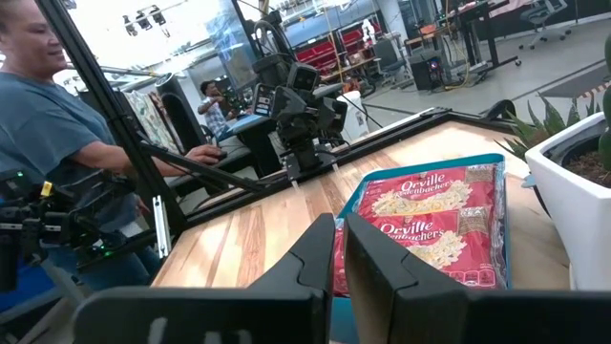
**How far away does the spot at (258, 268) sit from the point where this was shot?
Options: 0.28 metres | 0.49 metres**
0.49 metres

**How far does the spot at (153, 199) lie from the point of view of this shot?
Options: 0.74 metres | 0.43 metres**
0.74 metres

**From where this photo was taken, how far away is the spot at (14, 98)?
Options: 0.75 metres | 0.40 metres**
0.75 metres

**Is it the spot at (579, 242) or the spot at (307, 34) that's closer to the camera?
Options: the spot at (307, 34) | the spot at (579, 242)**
the spot at (579, 242)

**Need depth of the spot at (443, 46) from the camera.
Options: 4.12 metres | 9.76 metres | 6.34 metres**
4.12 metres

